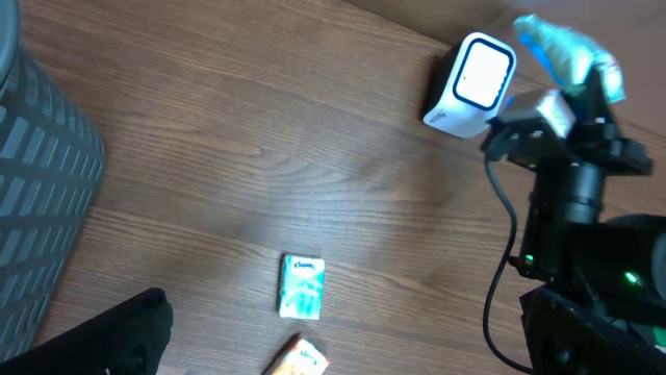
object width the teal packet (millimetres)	54
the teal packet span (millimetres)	76
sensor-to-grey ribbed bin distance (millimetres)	247
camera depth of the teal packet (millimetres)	418
